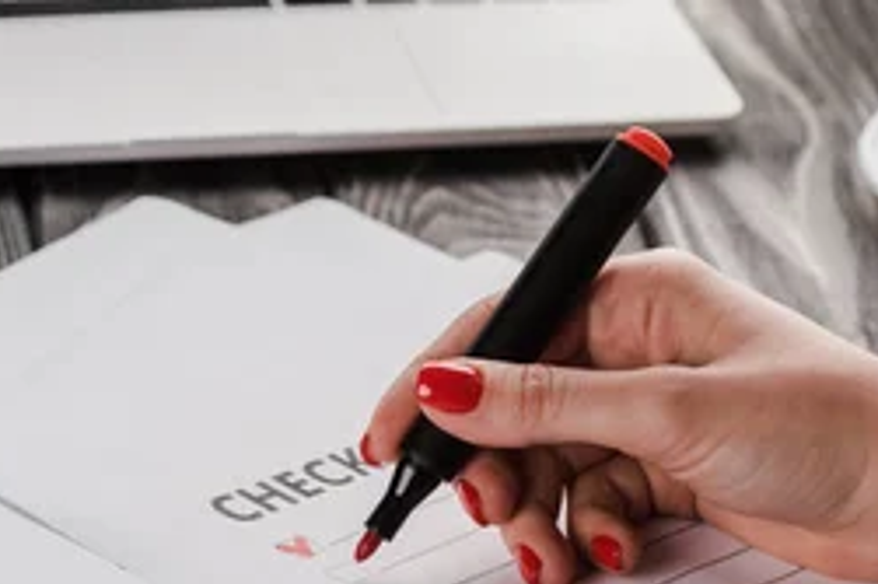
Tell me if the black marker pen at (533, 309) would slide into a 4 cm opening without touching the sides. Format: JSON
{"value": true}
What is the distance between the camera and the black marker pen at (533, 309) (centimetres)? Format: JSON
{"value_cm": 119.2}
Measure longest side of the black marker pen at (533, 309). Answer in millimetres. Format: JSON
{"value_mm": 132}
